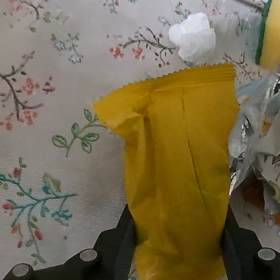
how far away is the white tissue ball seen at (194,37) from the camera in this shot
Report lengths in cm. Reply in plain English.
The estimated depth of the white tissue ball seen at (194,37) from the camera is 17.4 centimeters.
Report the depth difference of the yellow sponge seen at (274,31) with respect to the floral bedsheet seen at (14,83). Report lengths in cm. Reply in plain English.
Subtracting the depth of the floral bedsheet seen at (14,83) from that of the yellow sponge seen at (274,31) gives 5.6 centimeters.
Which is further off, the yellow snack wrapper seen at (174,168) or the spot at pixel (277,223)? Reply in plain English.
Comparing the spot at pixel (277,223) and the yellow snack wrapper seen at (174,168), the more distant object is the spot at pixel (277,223).
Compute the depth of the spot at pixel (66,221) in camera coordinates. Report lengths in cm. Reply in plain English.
From the lens, the spot at pixel (66,221) is about 12.1 centimeters away.
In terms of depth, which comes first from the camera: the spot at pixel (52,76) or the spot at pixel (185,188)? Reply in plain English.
Between the spot at pixel (52,76) and the spot at pixel (185,188), the one that comes first in depth is the spot at pixel (185,188).
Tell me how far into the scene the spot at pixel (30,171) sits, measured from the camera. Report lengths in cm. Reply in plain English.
Along the camera's viewing axis, the spot at pixel (30,171) is 12.4 centimeters out.
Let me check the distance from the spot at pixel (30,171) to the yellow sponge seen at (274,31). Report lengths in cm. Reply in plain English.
The yellow sponge seen at (274,31) lies at a distance from the spot at pixel (30,171) of about 24.2 centimeters.
